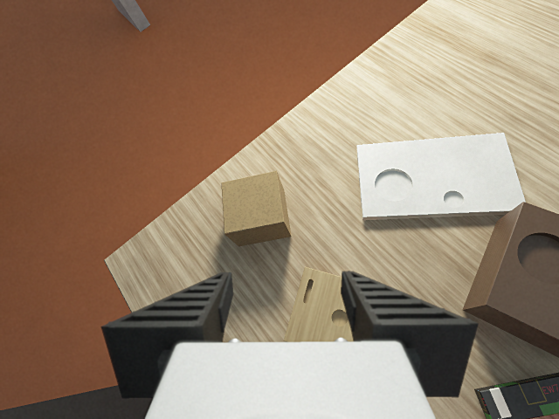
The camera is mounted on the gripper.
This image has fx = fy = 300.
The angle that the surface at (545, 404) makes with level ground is 0 deg.
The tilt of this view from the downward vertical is 25 deg.
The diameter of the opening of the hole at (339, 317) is 16 millimeters.
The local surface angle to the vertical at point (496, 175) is 90 deg.
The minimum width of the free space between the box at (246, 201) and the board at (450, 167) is 84 millimeters.
